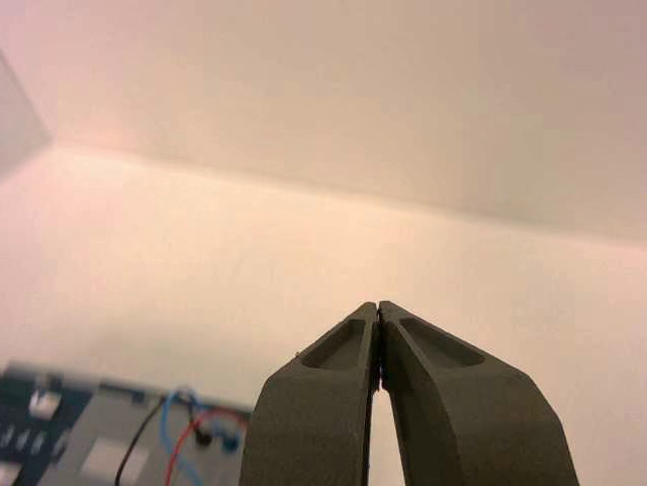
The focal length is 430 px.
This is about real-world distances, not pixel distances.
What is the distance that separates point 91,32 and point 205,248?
1.156 ft

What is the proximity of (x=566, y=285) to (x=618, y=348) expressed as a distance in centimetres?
8.9

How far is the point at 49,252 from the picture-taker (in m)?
0.629

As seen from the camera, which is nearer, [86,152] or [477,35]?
[477,35]

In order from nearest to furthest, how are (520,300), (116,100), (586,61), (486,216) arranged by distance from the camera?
(586,61) < (520,300) < (486,216) < (116,100)

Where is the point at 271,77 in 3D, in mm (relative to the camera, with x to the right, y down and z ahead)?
(-67, -216, 566)

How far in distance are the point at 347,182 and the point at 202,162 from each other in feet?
0.839

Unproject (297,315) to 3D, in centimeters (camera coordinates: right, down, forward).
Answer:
(-2.9, 8.4, 50.5)

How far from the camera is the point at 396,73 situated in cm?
49.6

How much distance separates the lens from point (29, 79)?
75.5cm

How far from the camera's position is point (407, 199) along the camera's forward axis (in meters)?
0.616

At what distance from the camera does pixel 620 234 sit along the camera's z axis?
1.731 ft

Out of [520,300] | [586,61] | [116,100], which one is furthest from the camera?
[116,100]

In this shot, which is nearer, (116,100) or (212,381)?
(212,381)

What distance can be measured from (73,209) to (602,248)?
764mm

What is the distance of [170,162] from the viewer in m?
0.756

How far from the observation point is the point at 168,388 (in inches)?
18.18

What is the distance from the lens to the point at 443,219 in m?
0.592

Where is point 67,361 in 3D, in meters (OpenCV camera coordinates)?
(-0.287, 0.134, 0.501)

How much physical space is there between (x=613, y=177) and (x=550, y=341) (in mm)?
211

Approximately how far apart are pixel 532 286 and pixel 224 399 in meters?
0.369

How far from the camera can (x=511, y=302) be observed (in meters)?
0.483

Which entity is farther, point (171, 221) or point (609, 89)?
point (171, 221)
